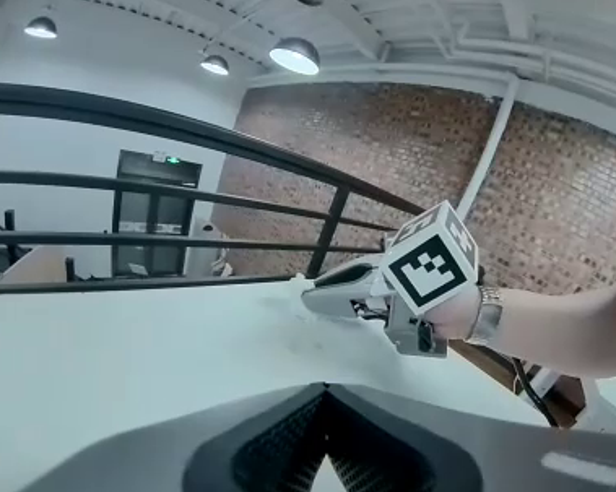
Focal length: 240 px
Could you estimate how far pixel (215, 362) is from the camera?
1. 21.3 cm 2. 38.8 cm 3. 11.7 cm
1

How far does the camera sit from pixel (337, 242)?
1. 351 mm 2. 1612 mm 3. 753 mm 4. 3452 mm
4

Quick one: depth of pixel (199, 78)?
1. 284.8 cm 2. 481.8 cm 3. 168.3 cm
2

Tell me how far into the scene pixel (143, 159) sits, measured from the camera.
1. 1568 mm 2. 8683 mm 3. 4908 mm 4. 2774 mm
3

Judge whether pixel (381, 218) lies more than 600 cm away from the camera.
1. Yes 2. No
2

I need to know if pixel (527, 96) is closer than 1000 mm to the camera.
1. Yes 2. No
2

